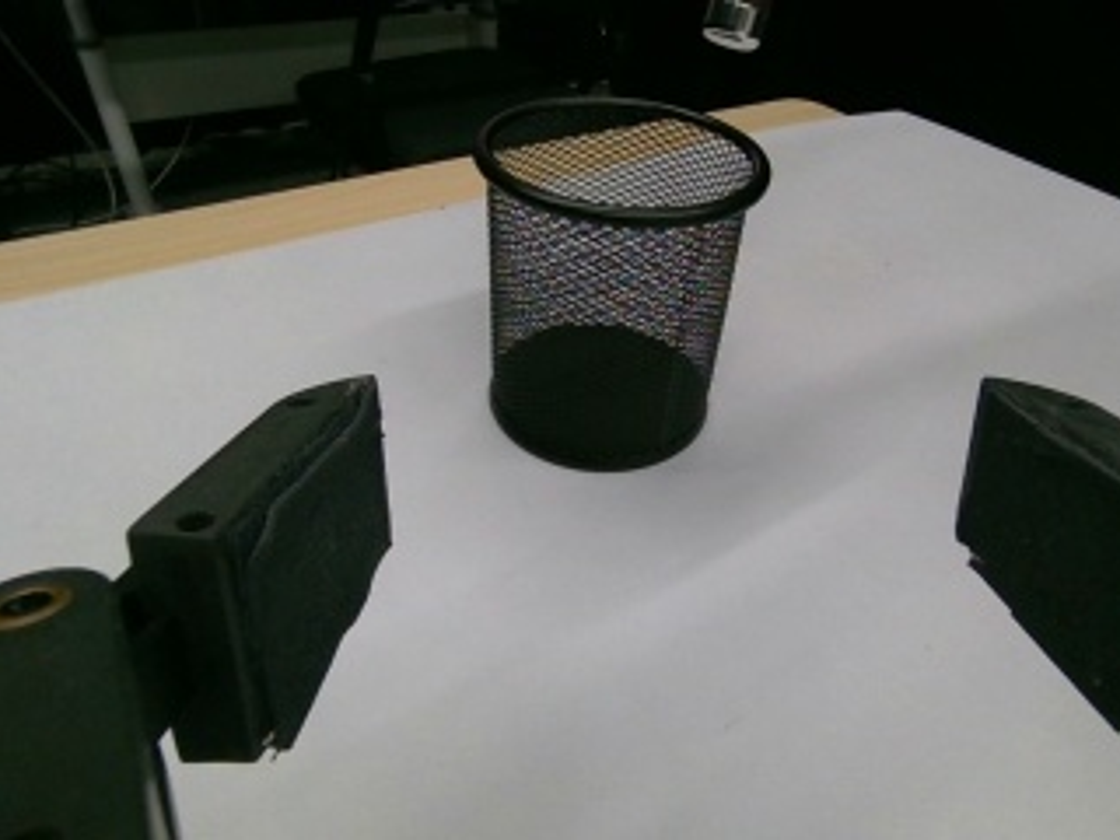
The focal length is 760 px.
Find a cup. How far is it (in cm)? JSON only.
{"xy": [621, 285], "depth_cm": 21.8}
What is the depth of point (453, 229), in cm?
38.8
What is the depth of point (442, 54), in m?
1.274
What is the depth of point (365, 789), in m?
0.179
